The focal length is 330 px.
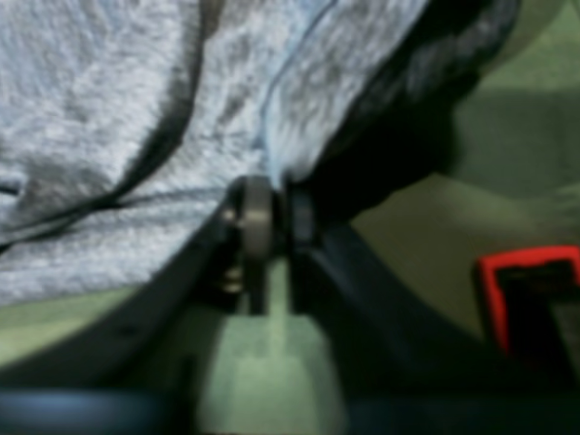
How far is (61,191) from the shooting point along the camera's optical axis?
0.14 metres

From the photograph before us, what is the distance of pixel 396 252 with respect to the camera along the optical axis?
0.13 metres

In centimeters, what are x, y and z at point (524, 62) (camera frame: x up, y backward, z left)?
(5.7, -12.6, -8.7)

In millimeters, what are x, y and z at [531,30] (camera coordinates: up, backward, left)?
(69, -125, -89)

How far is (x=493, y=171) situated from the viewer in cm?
12.8

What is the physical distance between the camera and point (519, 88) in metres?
0.13

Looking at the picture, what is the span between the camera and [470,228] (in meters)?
0.13

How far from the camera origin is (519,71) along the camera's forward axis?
12.6 centimetres

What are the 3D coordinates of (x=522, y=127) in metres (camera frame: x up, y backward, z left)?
(0.033, -0.126, -0.086)

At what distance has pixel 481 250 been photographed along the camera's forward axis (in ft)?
0.42

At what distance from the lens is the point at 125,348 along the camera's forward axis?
0.05m

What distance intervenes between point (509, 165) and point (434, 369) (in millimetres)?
106

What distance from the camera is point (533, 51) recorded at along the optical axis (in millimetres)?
125
